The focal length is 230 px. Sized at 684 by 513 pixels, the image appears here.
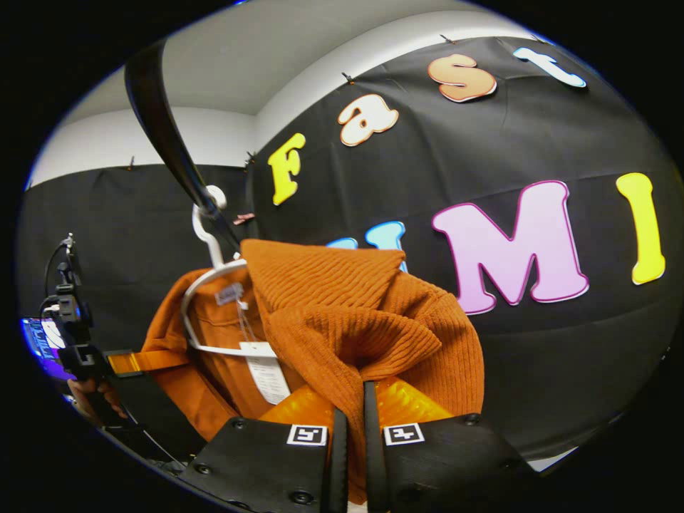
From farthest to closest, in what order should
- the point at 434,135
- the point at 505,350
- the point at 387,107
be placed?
the point at 387,107 > the point at 434,135 > the point at 505,350

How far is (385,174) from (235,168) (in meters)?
0.955

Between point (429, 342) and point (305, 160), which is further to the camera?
point (305, 160)

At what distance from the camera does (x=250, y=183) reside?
1.103 m

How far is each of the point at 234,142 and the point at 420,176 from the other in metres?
1.854

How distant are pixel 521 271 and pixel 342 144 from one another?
0.685 metres

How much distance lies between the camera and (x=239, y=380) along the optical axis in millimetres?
217

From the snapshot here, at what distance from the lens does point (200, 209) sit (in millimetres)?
190

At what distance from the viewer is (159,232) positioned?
0.789m

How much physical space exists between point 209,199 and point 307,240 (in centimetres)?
64.1

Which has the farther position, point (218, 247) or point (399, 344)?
point (218, 247)

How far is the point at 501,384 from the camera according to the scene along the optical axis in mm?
391

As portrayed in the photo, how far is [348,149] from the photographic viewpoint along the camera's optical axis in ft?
2.224

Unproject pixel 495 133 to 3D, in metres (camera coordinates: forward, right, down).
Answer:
(0.378, 0.367, -0.346)

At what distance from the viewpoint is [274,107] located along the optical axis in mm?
1574

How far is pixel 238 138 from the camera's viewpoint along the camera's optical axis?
1.655m

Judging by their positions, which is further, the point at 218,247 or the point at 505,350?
the point at 505,350

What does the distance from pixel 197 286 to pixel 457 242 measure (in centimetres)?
50.4

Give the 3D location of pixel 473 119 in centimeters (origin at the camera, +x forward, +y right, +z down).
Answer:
(40.8, 33.1, -40.7)

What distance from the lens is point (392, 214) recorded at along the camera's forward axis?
589 mm

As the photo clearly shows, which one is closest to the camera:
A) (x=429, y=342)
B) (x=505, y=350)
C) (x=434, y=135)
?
(x=429, y=342)

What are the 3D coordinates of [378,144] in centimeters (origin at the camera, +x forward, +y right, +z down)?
(60.1, 10.6, -38.4)

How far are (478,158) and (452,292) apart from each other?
37.5 centimetres
